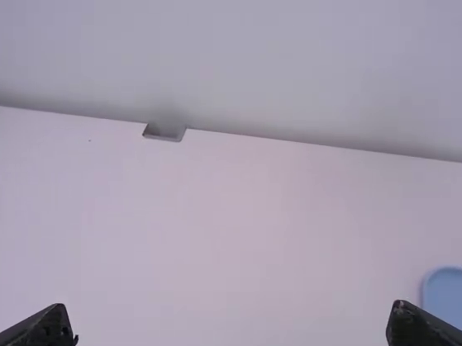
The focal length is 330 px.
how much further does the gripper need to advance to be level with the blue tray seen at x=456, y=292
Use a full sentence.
The remaining forward travel before the fingers are even with the blue tray seen at x=456, y=292 is 19.7 cm.

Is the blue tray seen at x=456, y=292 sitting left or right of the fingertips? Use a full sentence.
For alignment with the blue tray seen at x=456, y=292, the direction of travel is right.

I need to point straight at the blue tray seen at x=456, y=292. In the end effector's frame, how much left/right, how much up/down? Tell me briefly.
Move the gripper 24.3 cm right and 16.4 cm down.

